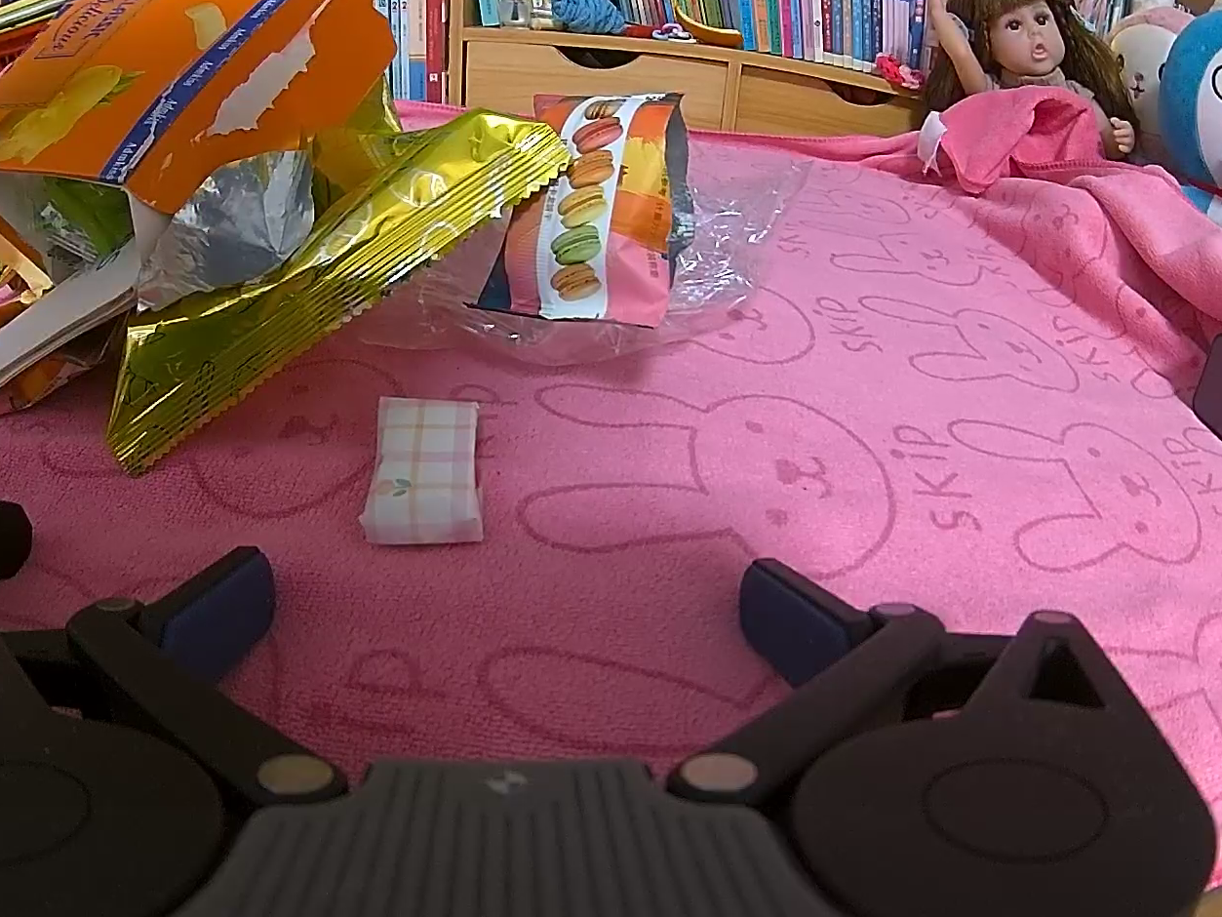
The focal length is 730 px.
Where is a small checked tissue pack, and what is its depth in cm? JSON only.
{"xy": [425, 472], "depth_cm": 16.6}
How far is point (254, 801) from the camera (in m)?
0.053
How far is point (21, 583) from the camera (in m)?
0.140
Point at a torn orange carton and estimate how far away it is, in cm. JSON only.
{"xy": [177, 71], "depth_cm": 16.4}
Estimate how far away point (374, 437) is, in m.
0.195
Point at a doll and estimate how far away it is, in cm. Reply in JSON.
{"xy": [1024, 53], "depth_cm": 42.2}
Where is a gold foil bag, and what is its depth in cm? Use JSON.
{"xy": [343, 256], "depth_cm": 17.0}
